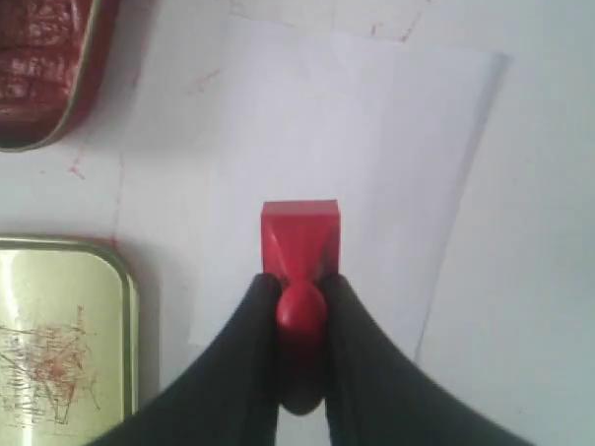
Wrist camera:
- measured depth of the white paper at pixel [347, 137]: 200 millimetres
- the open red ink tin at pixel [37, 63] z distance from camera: 183 millimetres
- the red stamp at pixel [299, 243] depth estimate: 115 millimetres
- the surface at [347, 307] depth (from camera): 101 millimetres
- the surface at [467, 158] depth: 203 millimetres
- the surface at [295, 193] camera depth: 206 millimetres
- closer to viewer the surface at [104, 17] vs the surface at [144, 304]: the surface at [104, 17]
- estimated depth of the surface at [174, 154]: 201 millimetres
